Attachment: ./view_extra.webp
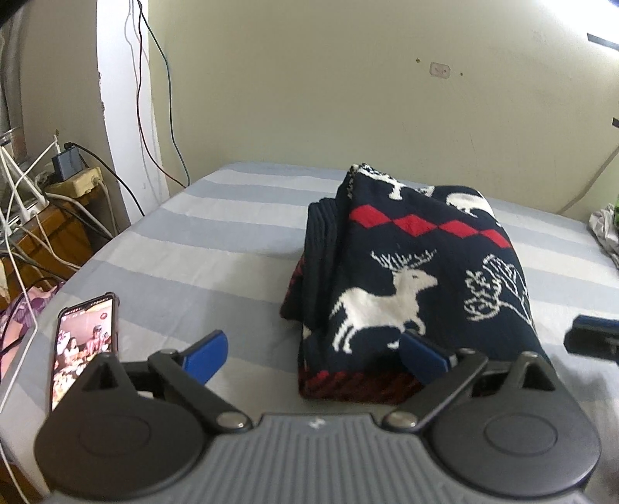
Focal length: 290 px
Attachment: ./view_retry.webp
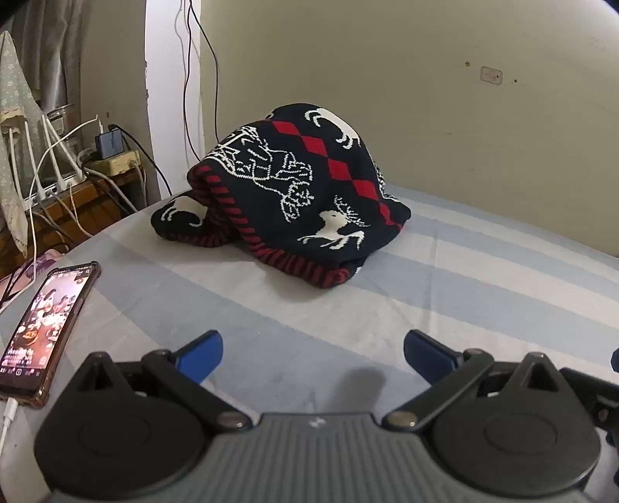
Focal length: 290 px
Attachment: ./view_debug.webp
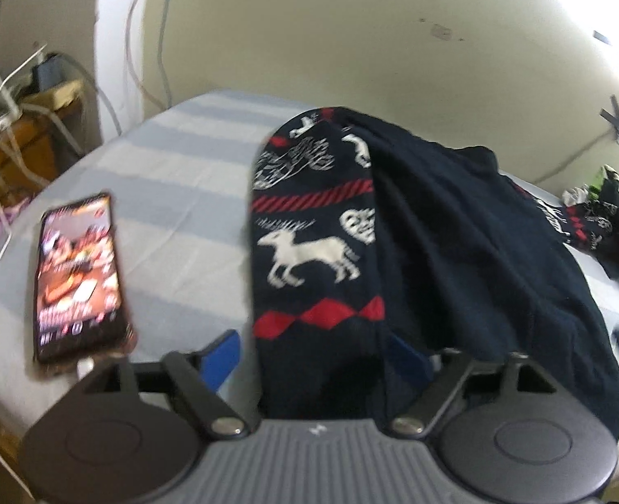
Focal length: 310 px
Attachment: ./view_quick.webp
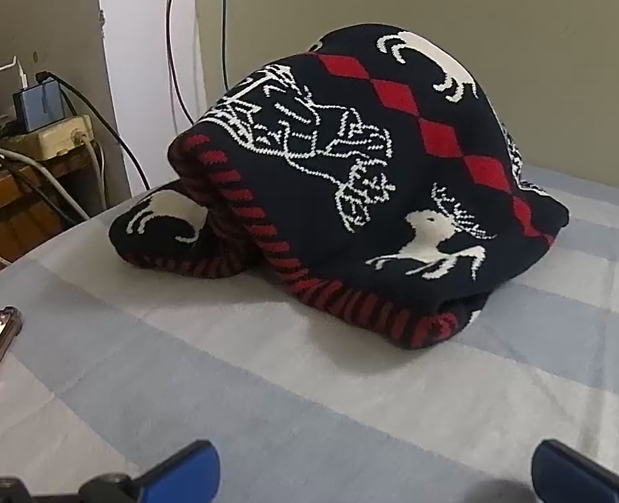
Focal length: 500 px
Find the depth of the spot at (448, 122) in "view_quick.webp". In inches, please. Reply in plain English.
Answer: I'd say 9.5 in.
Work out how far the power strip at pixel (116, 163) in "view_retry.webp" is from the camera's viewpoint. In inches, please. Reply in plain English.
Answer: Depth: 15.7 in.
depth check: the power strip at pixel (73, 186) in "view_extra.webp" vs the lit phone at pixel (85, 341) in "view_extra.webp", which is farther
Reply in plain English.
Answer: The power strip is further away.
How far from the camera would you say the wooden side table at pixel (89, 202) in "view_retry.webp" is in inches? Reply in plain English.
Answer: About 15.6 in.
